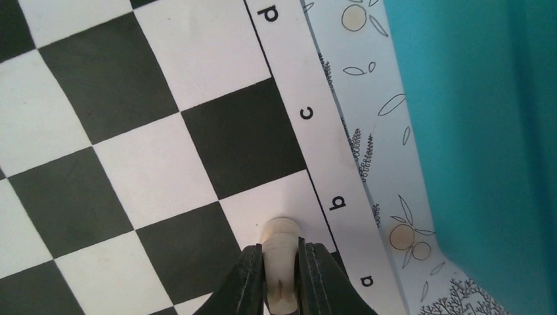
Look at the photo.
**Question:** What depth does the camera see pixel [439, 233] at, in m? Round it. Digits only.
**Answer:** 0.11

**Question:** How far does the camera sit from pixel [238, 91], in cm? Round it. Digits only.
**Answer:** 10

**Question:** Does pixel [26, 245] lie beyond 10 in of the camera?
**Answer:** no

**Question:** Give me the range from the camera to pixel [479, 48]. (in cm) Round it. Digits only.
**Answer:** 6

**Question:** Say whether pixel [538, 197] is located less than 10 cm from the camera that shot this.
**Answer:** yes

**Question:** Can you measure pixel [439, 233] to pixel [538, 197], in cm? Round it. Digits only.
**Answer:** 6

